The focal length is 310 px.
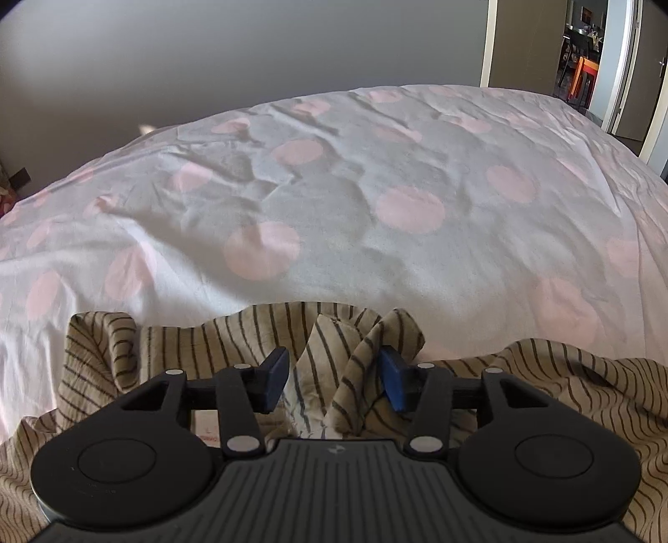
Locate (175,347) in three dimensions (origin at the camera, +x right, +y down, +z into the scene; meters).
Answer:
(-0.109, 0.047, 0.190)

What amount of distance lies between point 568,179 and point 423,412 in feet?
1.452

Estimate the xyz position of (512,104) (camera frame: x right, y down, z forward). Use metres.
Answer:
(0.401, -0.394, 0.533)

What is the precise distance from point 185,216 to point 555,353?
362 mm

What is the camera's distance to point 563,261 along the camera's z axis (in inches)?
9.59

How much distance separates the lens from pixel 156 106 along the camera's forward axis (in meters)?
1.007

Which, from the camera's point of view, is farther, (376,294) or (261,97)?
(261,97)

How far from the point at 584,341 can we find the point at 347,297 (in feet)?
0.671

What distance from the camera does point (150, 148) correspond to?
1.446 feet

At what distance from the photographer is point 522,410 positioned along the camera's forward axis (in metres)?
0.064

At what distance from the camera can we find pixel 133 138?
107.2 cm

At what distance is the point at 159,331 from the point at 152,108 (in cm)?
129.3

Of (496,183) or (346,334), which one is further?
(496,183)

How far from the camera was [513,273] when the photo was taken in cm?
24.0

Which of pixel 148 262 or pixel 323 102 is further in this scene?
pixel 323 102

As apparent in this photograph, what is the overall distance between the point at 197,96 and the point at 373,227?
120.2 centimetres

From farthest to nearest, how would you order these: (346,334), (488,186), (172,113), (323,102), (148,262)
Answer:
1. (172,113)
2. (323,102)
3. (488,186)
4. (148,262)
5. (346,334)

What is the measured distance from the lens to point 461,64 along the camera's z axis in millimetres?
1070

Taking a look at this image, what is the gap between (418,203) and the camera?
1.003 ft

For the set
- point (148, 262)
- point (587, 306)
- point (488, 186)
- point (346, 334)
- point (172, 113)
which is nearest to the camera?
point (346, 334)

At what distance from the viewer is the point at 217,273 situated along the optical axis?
0.833ft

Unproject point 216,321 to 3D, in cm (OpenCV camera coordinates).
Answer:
(-8.5, 3.1, 21.1)

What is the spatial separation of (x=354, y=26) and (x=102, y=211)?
3.906 ft
